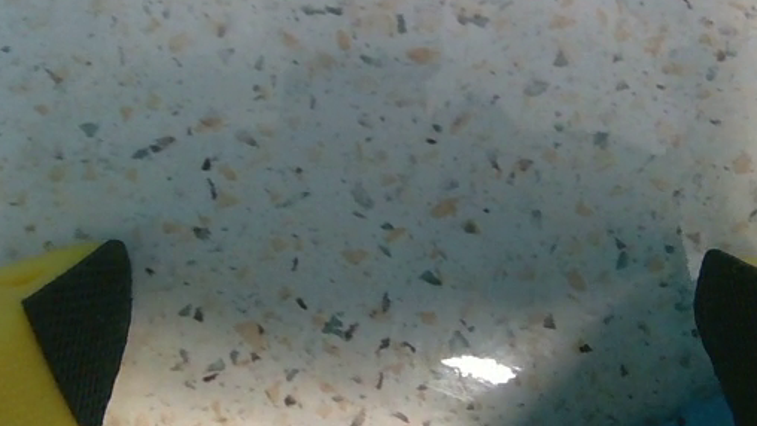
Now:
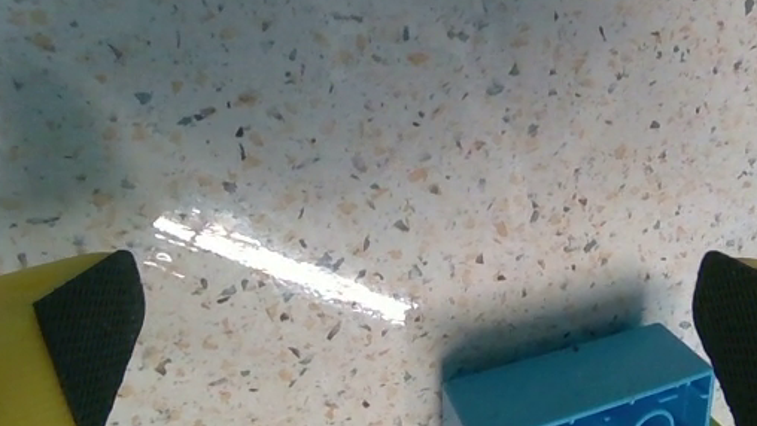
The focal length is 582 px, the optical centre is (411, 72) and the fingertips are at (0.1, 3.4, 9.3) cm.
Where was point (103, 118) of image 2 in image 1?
[48, 156]
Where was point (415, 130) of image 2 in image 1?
[431, 149]
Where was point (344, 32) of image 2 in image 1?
[321, 29]
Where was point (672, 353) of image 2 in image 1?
out of view
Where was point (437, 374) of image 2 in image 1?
out of view
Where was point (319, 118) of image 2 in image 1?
[303, 141]
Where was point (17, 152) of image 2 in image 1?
out of view
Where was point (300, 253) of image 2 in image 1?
[300, 317]
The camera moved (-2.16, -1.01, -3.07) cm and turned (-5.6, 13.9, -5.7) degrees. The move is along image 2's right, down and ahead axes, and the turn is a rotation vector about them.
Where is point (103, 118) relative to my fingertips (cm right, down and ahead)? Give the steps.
Same point in image 1: (48, 156)
Lens distortion: small
Corrected for the turn = (48, 156) rotated by (5.6, -13.9, 5.7) degrees = (-190, 58)
Parallax in x = -190 - 103 = -293 px
Pixels from centre = -190 - 411 = -601 px
Depth = (focal length · move right - pixels from centre · move ahead) / parallax = (582 · (-2.16) - (-601) · (-3.07)) / (-293) = (-1257.12 - 1845.07) / (-293) = -3102.19 / (-293) = 10.6 cm
Right of the camera = (x - centre x) · depth / focal length = (103 - 411) · 10.6 / 582 = -5.6 cm
Down from the camera = (y - centre y) · depth / focal length = (118 - 72) · 10.6 / 582 = 0.8 cm
From the fingertips = (right, down, depth) - fingertips = (-5.6, 0.8, 10.6) - (0.1, 3.4, 9.3) = (-5.7, -2.6, 1.3) cm
Between the fingers? no
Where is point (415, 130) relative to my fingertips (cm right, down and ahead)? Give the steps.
Same point in image 1: (431, 149)
Lens distortion: small
Corrected for the turn = (431, 149) rotated by (5.6, -13.9, 5.7) degrees = (283, 87)
Parallax in x = 283 - 415 = -132 px
Pixels from centre = 283 - 411 = -128 px
Depth = (focal length · move right - pixels from centre · move ahead) / parallax = (582 · (-2.16) - (-128) · (-3.07)) / (-132) = (-1257.12 - 392.96) / (-132) = -1650.08 / (-132) = 12.5 cm
Right of the camera = (x - centre x) · depth / focal length = (415 - 411) · 12.5 / 582 = 0.1 cm
Down from the camera = (y - centre y) · depth / focal length = (130 - 72) · 12.5 / 582 = 1.2 cm
From the fingertips = (right, down, depth) - fingertips = (0.1, 1.2, 12.5) - (0.1, 3.4, 9.3) = (0.0, -2.2, 3.2) cm
Between the fingers? no
